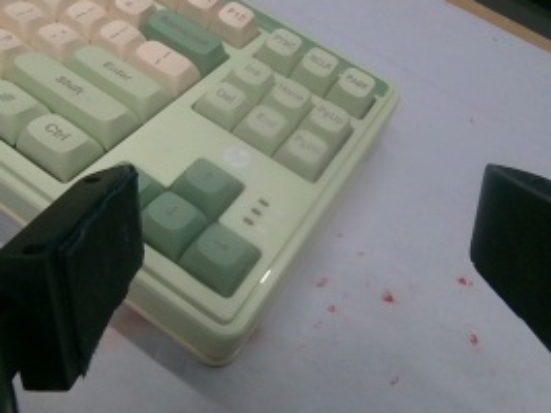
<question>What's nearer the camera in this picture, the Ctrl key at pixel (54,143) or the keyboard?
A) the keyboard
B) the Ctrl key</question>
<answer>B)</answer>
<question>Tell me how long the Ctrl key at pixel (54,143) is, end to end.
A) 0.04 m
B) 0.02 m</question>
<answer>B)</answer>
